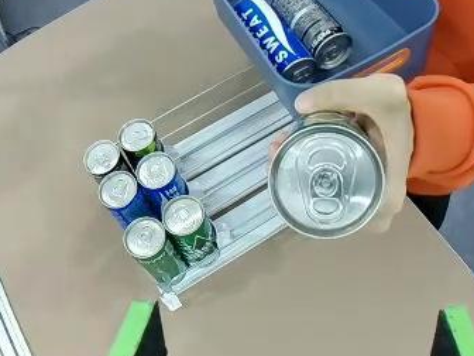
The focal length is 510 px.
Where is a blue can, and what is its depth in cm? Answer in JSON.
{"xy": [292, 60], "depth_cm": 54.2}
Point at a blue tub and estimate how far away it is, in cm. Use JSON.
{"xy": [385, 10], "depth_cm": 61.6}
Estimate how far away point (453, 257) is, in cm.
70.8
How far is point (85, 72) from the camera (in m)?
0.88
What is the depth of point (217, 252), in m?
0.69
